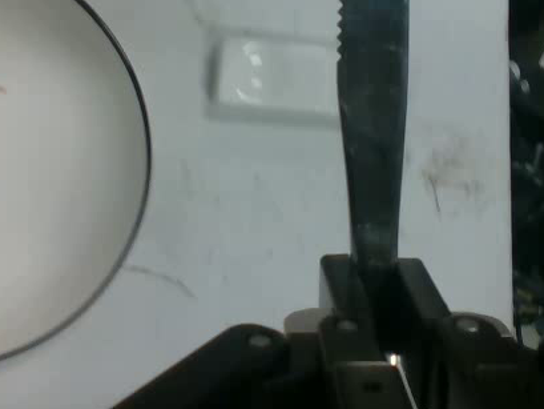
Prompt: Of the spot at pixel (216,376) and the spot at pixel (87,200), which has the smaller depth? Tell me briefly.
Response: the spot at pixel (216,376)

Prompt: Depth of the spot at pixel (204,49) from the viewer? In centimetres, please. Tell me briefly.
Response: Around 37.1 centimetres.

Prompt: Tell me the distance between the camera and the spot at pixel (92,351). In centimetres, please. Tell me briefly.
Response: 37.7 centimetres or so.

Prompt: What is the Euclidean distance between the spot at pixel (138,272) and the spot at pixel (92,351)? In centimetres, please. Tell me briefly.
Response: 4.2 centimetres

